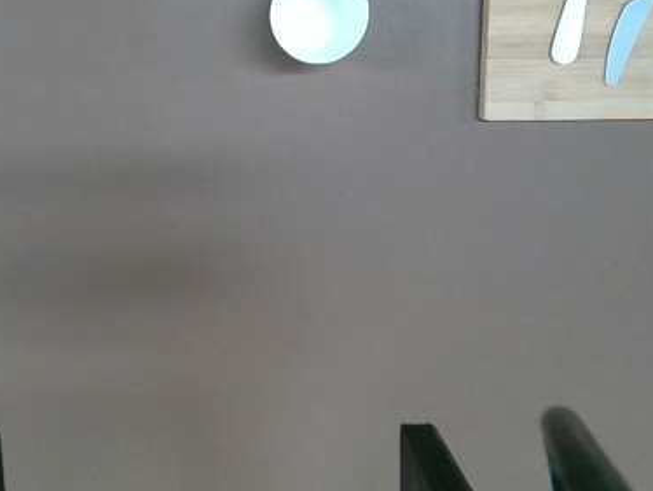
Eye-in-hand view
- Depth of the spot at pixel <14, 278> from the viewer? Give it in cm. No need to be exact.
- Approximately 62 cm.
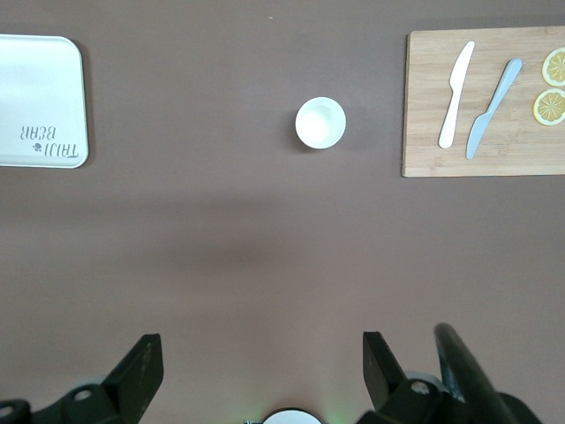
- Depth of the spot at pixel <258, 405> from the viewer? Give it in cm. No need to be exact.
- Approximately 70 cm.
